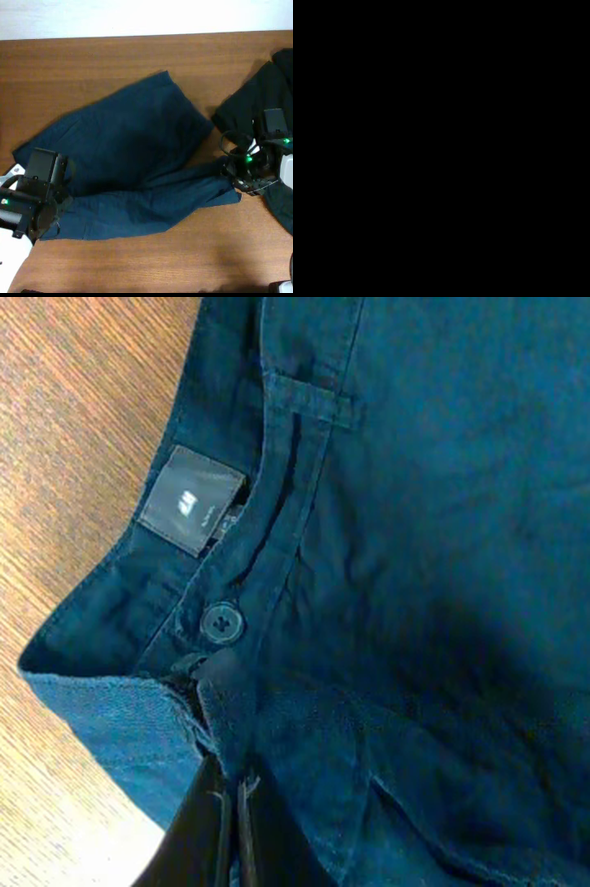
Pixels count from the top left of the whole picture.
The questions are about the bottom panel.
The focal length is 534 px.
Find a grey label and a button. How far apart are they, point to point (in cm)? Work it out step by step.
Grey label: pixel (192, 501), depth: about 22.1 cm
Button: pixel (225, 621), depth: about 22.6 cm
Difference across the image: about 5.2 cm
Depth difference = 22.6 - 22.1 = 0.5 cm
Distance = sqrt(difference across the image^2 + depth difference^2) = sqrt(5.2^2 + 0.5^2) = 5.2 cm
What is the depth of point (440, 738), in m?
0.24
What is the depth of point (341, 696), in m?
0.24
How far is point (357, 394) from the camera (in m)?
0.23
